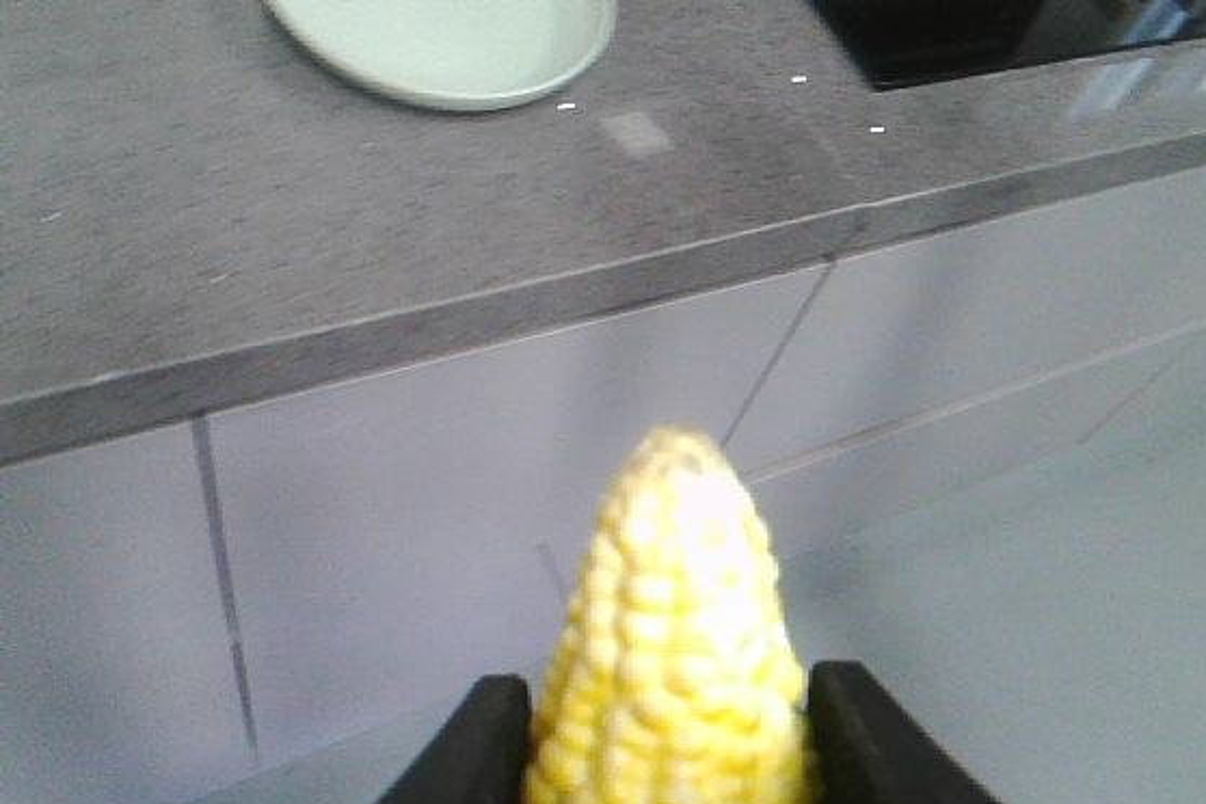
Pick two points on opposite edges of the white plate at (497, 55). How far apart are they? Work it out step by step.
Actual size ≈ 15.7 cm
Opposite edges: (316, 55), (599, 55)
Size in pixels = 599 - 316 = 283 px
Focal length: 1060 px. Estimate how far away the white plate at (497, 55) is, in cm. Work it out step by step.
Depth = focal length × actual size / size in pixels = 1060 × 15.7 / 283 = 58.8 cm
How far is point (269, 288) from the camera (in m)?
0.496
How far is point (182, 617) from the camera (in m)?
0.677
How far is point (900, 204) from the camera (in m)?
0.656
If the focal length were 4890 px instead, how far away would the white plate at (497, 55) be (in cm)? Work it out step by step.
Depth = focal length × actual size / size in pixels = 4890 × 15.7 / 283 = 271.3 cm
